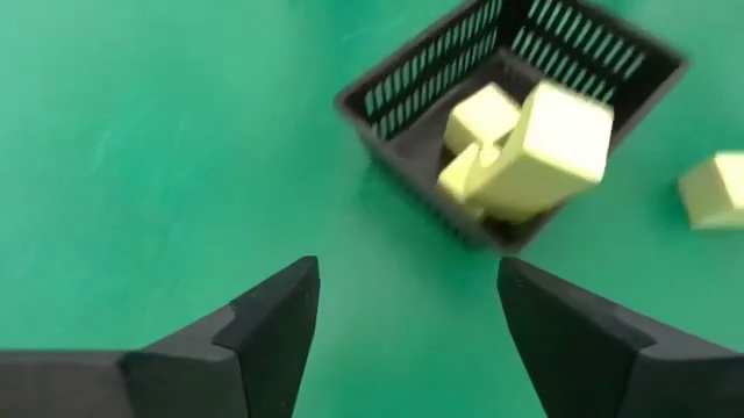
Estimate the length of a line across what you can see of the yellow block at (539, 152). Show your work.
True size ≈ 3.3 cm
Edge pixels: (513, 129), (583, 191)
Apparent size = √((583 − 513)² + (191 − 129)²) = 94 px
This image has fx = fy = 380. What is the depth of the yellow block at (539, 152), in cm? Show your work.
Distance = focal length × true size / apparent size = 380 × 3.3 / 94 = 13.3 cm
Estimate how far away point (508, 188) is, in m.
0.151
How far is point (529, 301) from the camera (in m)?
0.088
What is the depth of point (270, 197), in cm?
22.0
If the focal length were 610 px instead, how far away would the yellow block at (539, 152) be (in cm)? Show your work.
Distance = focal length × true size / apparent size = 610 × 3.3 / 94 = 21.4 cm
